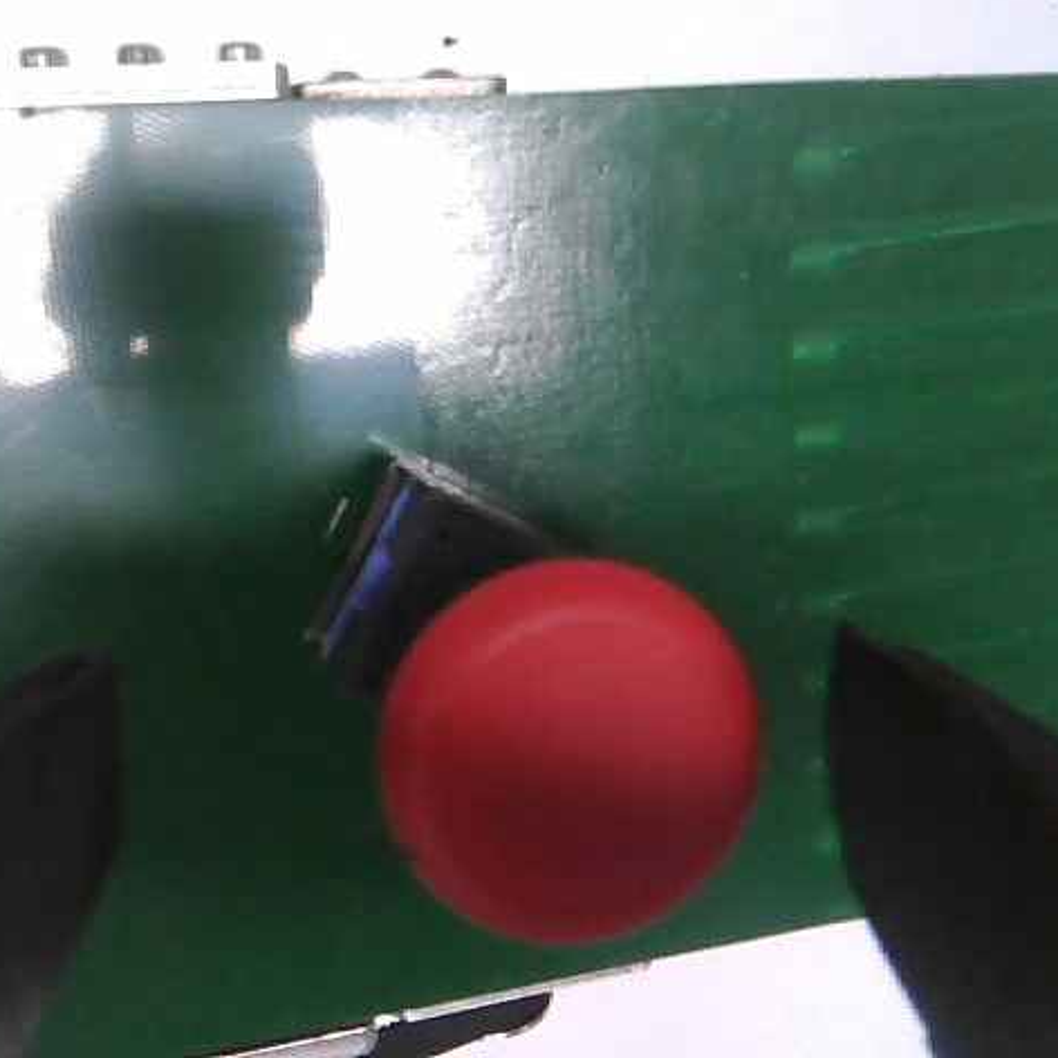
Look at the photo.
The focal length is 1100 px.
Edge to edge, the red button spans 4.4 cm.
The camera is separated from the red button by 12.3 cm.
